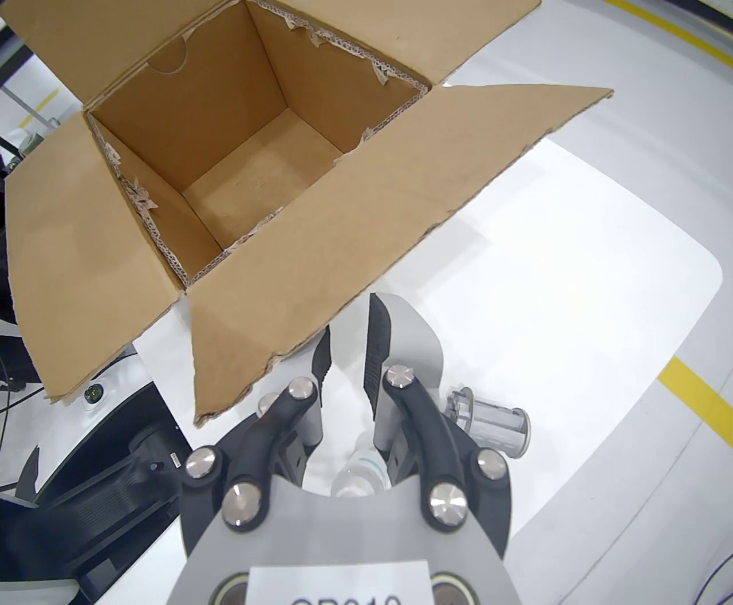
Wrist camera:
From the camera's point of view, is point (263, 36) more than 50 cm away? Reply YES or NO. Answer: NO
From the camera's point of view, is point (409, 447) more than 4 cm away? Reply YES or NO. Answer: YES
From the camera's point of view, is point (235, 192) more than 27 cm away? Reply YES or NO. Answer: YES
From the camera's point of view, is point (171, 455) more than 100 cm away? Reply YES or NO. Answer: NO
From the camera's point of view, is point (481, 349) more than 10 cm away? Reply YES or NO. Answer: YES
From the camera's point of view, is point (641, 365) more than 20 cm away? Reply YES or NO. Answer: YES
